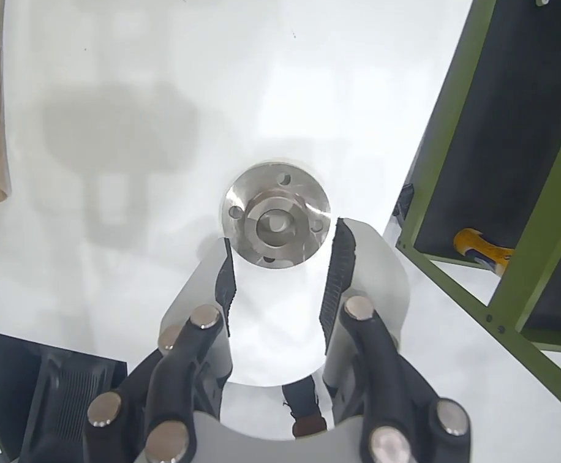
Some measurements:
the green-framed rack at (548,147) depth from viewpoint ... 24.7 inches
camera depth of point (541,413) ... 45.5 inches
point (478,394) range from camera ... 43.3 inches
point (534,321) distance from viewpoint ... 16.9 inches
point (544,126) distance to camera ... 24.2 inches
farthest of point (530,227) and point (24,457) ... point (24,457)
